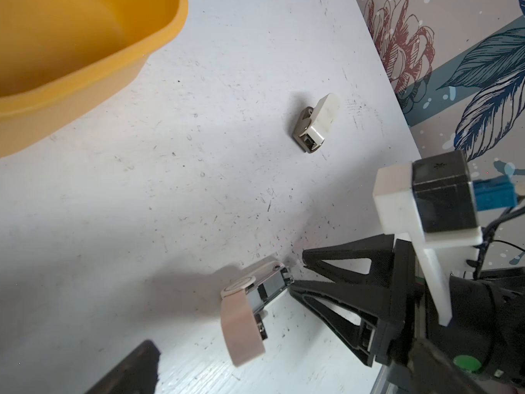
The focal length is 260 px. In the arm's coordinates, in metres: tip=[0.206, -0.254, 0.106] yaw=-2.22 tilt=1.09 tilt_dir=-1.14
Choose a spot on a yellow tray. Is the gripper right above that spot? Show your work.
Yellow tray: at (29, 49)
Going straight down, the gripper lands at: (175, 345)
Gap right in the image ≈ -0.110 m
Gap up in the image ≈ 0.142 m
Image right, in the arm's axes = (cos(yaw), sin(yaw)) = (cos(-2.22), sin(-2.22)) = (-0.605, -0.797)
Image up, in the arm's axes = (-sin(yaw), cos(yaw)) = (0.797, -0.605)
Move = gap right × image right + gap up × image up = -0.110 × (-0.605, -0.797) + 0.142 × (0.797, -0.605) = (0.180, 0.002) m
New position = tip + move = (0.206, -0.254) + (0.180, 0.002) = (0.386, -0.252) m
Distance to move = √(0.180² + 0.002²) = 0.180 m
Lined up (within 0.02 m)? 0.180 ≥ 0.02, so no
